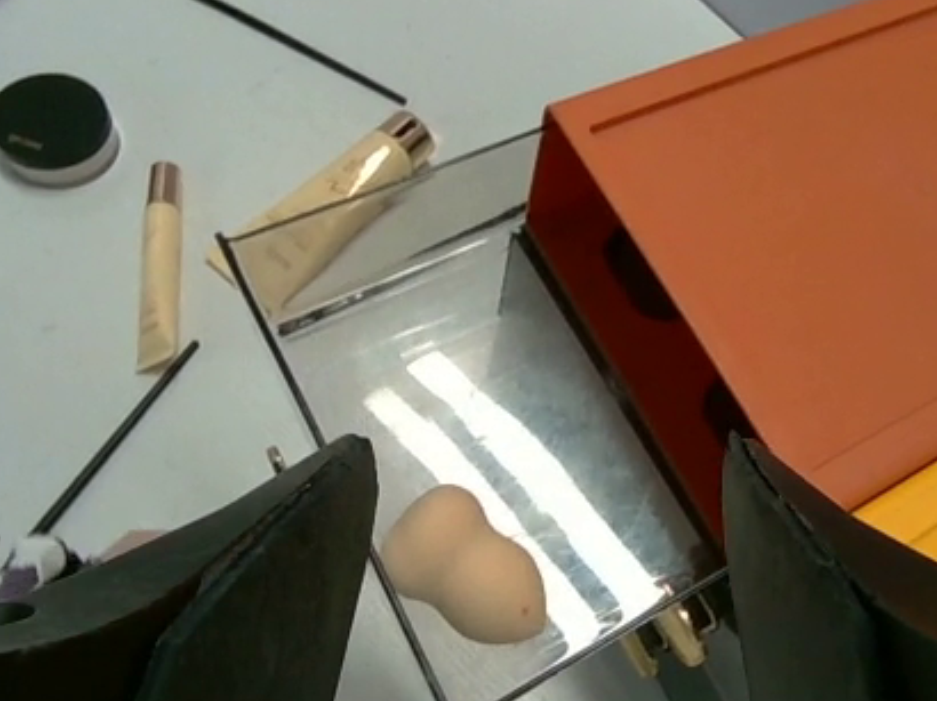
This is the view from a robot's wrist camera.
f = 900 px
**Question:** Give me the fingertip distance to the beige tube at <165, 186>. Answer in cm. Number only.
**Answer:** 44.3

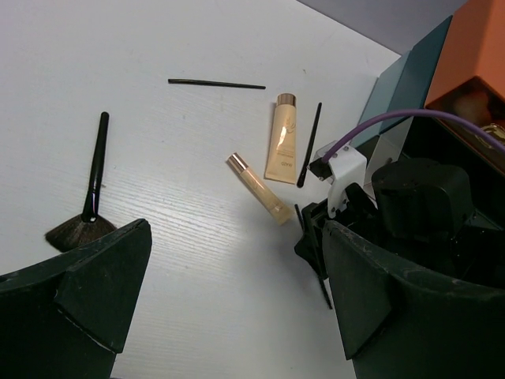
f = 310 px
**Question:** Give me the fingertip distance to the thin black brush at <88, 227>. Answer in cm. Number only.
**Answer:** 28.4

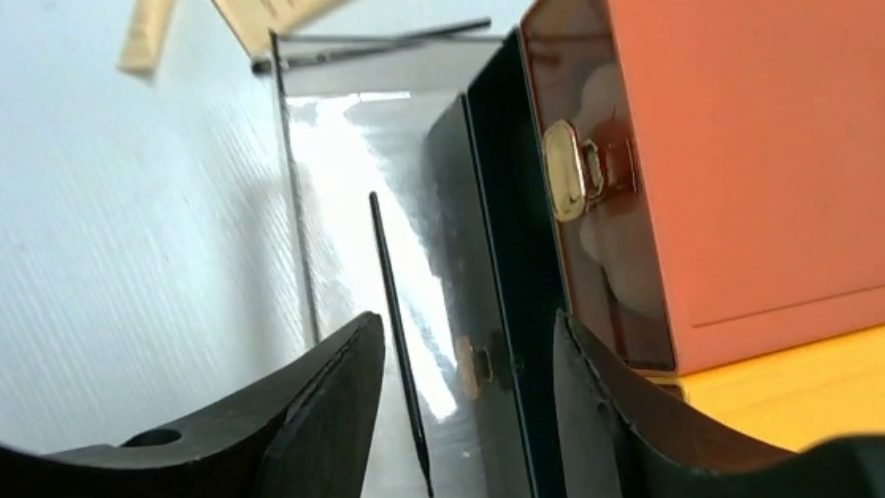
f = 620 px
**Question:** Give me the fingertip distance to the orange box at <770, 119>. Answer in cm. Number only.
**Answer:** 16.6

